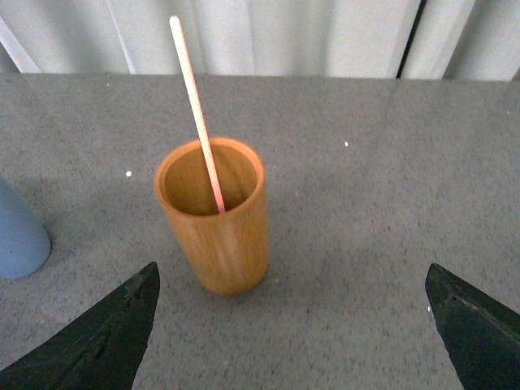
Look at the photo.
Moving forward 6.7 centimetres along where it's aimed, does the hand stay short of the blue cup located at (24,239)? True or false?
true
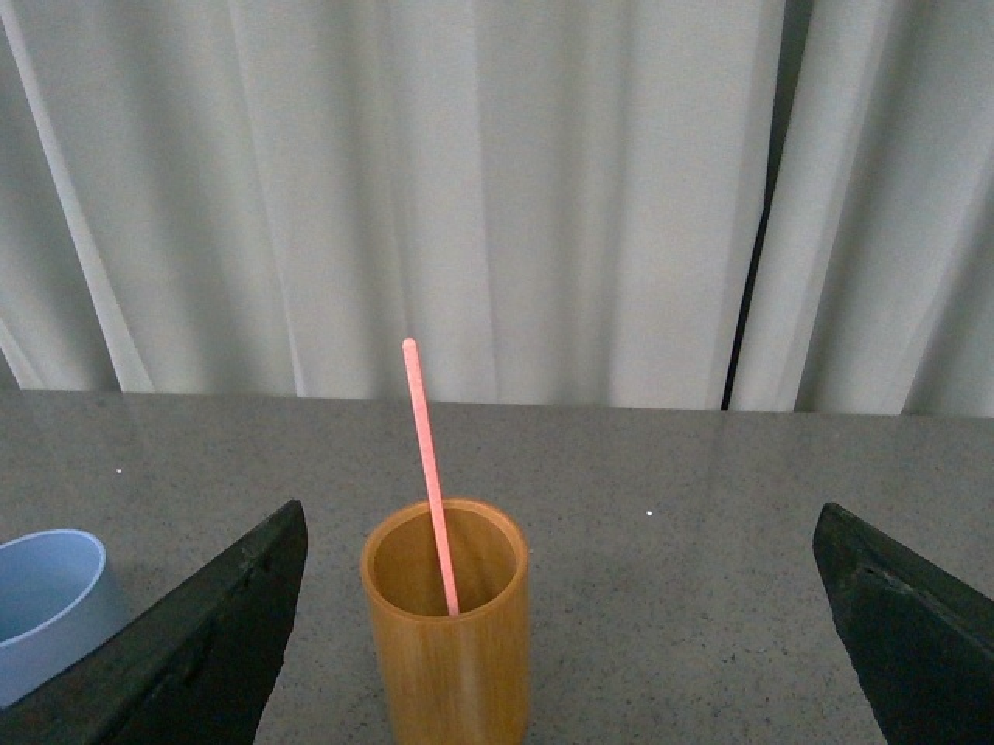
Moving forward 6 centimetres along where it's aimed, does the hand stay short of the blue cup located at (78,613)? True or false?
true
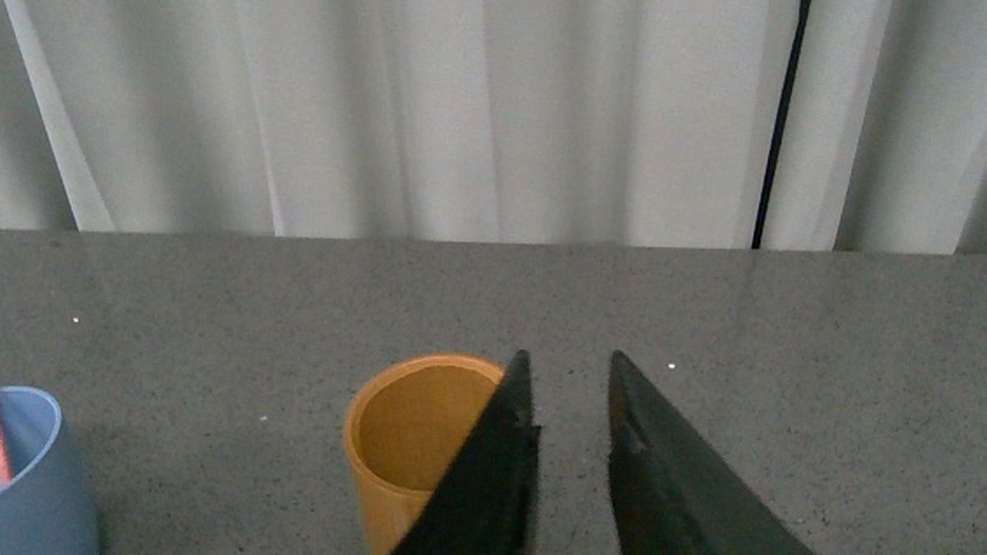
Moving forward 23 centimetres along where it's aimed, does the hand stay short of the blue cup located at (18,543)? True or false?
false
